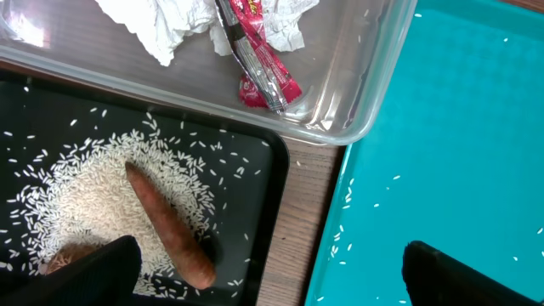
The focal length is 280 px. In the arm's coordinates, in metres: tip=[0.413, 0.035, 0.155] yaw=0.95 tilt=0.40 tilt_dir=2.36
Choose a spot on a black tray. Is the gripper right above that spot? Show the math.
Black tray: pixel (256, 187)
Spot straight below the gripper: (260, 179)
Offset right in the image ≈ -0.004 m
Offset up in the image ≈ -0.007 m
Image right, in the arm's axes = (cos(yaw), sin(yaw)) = (cos(0.95), sin(0.95)) = (0.582, 0.813)
Image up, in the arm's axes = (-sin(yaw), cos(yaw)) = (-0.813, 0.582)
Move = offset right · image right + offset up · image up = -0.004 · (0.582, 0.813) + (-0.007) · (-0.813, 0.582) = (0.003, -0.007) m
Goal = tip + move = (0.413, 0.035) + (0.003, -0.007) = (0.416, 0.028) m
Length of the move = √(0.003² + (-0.007)²) = 0.008 m
Lined up (within 0.02 m)? 0.008 < 0.02, so yes
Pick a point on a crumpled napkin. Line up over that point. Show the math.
Crumpled napkin: pixel (162, 21)
Spot straight below the gripper: (260, 179)
Offset right in the image ≈ -0.073 m
Offset up in the image ≈ 0.122 m
Image right, in the arm's axes = (cos(yaw), sin(yaw)) = (cos(0.95), sin(0.95)) = (0.582, 0.813)
Image up, in the arm's axes = (-sin(yaw), cos(yaw)) = (-0.813, 0.582)
Move = offset right · image right + offset up · image up = -0.073 · (0.582, 0.813) + 0.122 · (-0.813, 0.582) = (-0.142, 0.012) m
Goal = tip + move = (0.413, 0.035) + (-0.142, 0.012) = (0.271, 0.047) m
Length of the move = √((-0.142)² + 0.012²) = 0.143 m
Already lined up (within 0.02 m)? 0.143 ≥ 0.02, so no
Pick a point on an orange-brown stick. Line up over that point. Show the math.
Orange-brown stick: pixel (166, 224)
Spot straight below the gripper: (260, 179)
Offset right in the image ≈ -0.079 m
Offset up in the image ≈ -0.034 m
Image right, in the arm's axes = (cos(yaw), sin(yaw)) = (cos(0.95), sin(0.95)) = (0.582, 0.813)
Image up, in the arm's axes = (-sin(yaw), cos(yaw)) = (-0.813, 0.582)
Move = offset right · image right + offset up · image up = -0.079 · (0.582, 0.813) + (-0.034) · (-0.813, 0.582) = (-0.018, -0.084) m
Goal = tip + move = (0.413, 0.035) + (-0.018, -0.084) = (0.395, -0.049) m
Length of the move = √((-0.018)² + (-0.084)²) = 0.086 m
Already lined up (within 0.02 m)? 0.086 ≥ 0.02, so no
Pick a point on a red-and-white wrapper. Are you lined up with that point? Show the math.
Red-and-white wrapper: pixel (259, 71)
Spot straight below the gripper: (260, 179)
Offset right in the image ≈ -0.003 m
Offset up in the image ≈ 0.088 m
Image right, in the arm's axes = (cos(yaw), sin(yaw)) = (cos(0.95), sin(0.95)) = (0.582, 0.813)
Image up, in the arm's axes = (-sin(yaw), cos(yaw)) = (-0.813, 0.582)
Move = offset right · image right + offset up · image up = -0.003 · (0.582, 0.813) + 0.088 · (-0.813, 0.582) = (-0.073, 0.049) m
Goal = tip + move = (0.413, 0.035) + (-0.073, 0.049) = (0.340, 0.084) m
Length of the move = √((-0.073)² + 0.049²) = 0.088 m
Lined up (within 0.02 m)? 0.088 ≥ 0.02, so no
